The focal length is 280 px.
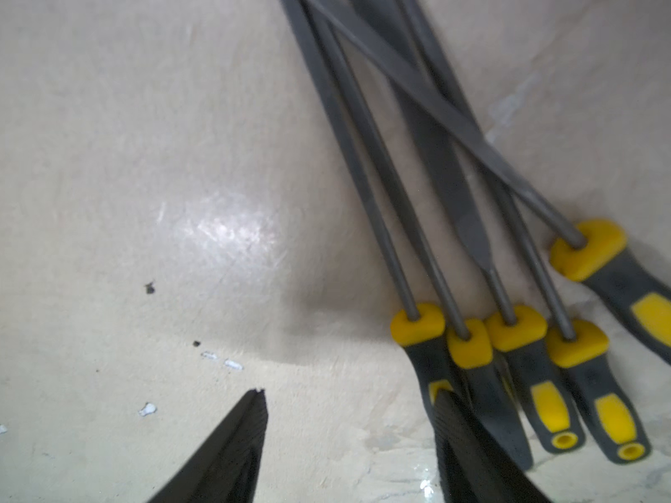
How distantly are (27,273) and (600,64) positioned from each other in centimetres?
17.8

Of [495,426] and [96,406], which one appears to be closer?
[495,426]

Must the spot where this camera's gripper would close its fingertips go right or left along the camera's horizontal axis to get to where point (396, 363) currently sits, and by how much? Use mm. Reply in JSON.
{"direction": "right", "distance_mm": 18}

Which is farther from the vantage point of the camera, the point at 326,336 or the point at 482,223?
the point at 326,336

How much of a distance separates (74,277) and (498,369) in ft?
0.484

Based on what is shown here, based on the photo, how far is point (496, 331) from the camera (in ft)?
0.291

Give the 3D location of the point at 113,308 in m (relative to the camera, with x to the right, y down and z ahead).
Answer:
(-0.079, 0.019, 0.106)

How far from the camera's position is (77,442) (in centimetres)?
14.6

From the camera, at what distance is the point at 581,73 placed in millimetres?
63

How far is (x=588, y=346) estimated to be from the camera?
8.5 centimetres

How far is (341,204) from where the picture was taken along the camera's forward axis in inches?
3.23

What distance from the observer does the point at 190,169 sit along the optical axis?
8.1 cm

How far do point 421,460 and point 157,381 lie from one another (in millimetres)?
124

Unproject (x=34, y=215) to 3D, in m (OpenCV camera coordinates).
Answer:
(-0.092, -0.010, 0.092)

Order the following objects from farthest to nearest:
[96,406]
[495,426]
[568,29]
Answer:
1. [96,406]
2. [495,426]
3. [568,29]

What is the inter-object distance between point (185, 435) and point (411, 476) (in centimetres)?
11.2

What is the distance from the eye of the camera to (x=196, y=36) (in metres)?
0.067

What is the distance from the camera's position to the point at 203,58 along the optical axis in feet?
0.226

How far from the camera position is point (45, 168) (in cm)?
8.5

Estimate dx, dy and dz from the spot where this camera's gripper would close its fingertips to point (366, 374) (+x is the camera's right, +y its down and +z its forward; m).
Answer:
(0.007, -0.005, 0.016)

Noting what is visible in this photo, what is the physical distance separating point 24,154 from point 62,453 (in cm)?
14.9

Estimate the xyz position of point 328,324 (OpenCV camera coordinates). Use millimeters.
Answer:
(-2, 24, 102)

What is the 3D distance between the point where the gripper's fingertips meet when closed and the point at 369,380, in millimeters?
19

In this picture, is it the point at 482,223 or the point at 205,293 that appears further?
the point at 205,293

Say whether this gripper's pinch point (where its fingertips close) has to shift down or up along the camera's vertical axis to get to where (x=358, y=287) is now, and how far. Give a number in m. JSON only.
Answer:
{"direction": "up", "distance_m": 0.039}

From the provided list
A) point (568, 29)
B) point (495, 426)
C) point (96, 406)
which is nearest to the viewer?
point (568, 29)

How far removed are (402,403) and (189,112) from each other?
0.121 meters
